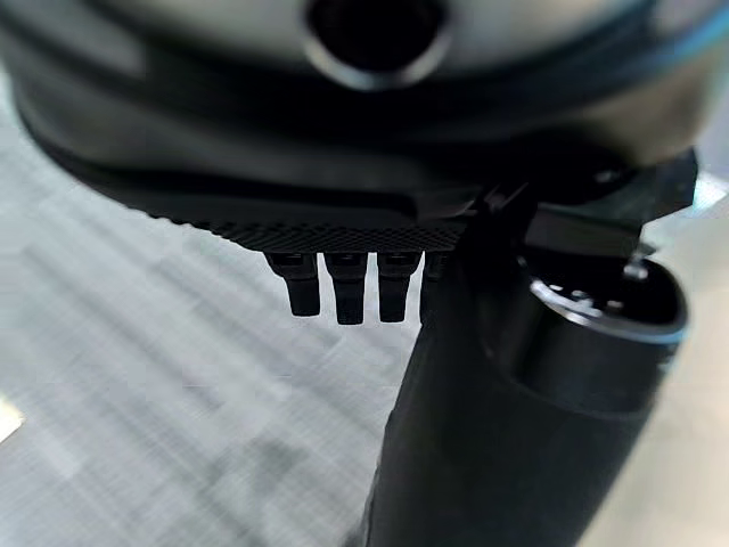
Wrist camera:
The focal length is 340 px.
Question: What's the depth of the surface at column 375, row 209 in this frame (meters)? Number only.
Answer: 0.064

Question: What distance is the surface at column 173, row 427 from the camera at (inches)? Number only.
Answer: 22.9

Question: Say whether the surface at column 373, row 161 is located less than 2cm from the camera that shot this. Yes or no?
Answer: No.

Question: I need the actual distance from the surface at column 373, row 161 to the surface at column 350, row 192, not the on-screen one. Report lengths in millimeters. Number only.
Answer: 8

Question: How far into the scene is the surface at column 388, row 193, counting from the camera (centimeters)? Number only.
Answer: 6.1

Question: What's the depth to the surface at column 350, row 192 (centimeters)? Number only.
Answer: 6.0

